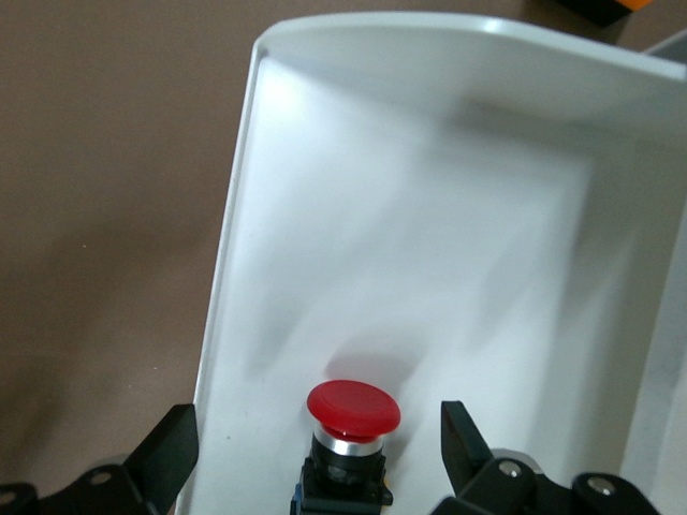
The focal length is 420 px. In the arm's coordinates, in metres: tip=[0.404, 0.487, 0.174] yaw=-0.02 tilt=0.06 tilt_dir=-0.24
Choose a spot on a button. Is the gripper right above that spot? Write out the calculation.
Button: pixel (353, 408)
Where the gripper would land: (318, 404)
Gap right in the picture: about 0.014 m
Gap up in the picture: about -0.002 m
Picture right, in the arm's axes = (cos(yaw), sin(yaw)) = (cos(-0.02), sin(-0.02)) = (1.000, -0.020)
Picture up, in the arm's axes = (-sin(yaw), cos(yaw)) = (0.020, 1.000)
Move = gap right * picture right + gap up * picture up = 0.014 * (1.000, -0.020) + (-0.002) * (0.020, 1.000) = (0.014, -0.002) m
New position = tip + move = (0.404, 0.487) + (0.014, -0.002) = (0.418, 0.485) m
Length of the move = sqrt(0.014^2 + (-0.002)^2) = 0.014 m
Lined up (within 0.02 m)? 0.014 < 0.02, so yes
